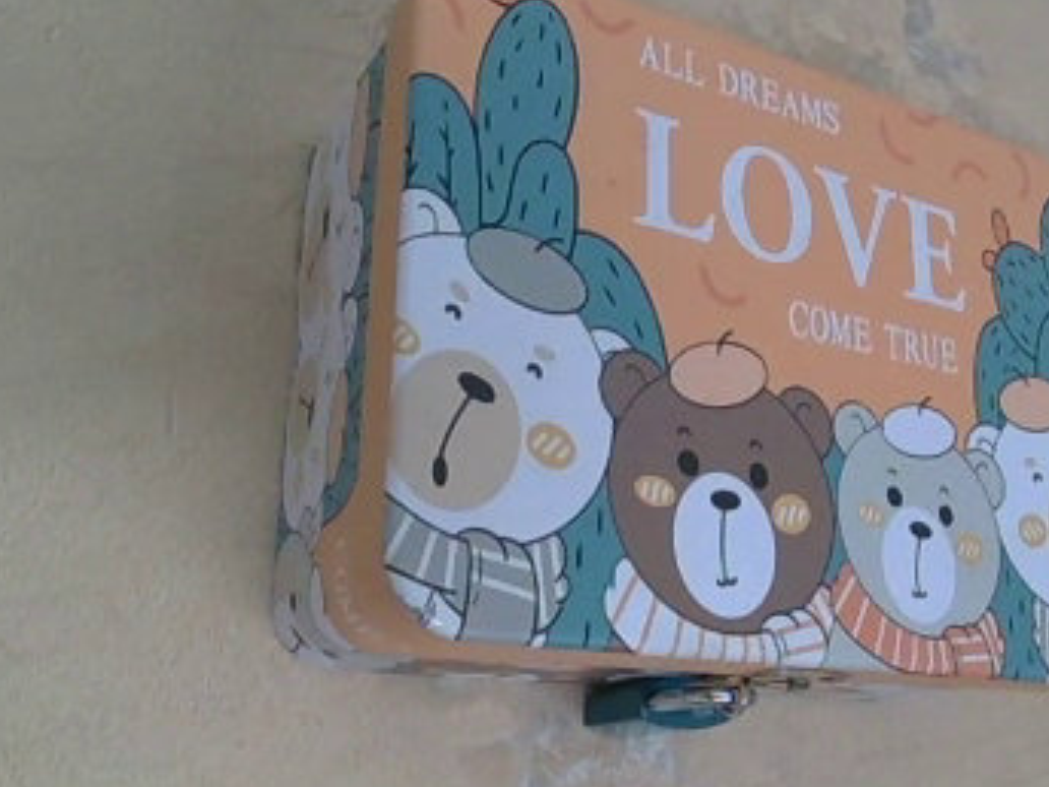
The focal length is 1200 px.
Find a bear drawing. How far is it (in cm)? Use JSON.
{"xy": [916, 495], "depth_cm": 24.3}
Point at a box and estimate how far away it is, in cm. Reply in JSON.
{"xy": [699, 352], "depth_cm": 22.3}
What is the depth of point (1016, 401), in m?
0.265
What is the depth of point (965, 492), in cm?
25.0
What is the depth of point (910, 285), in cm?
25.7
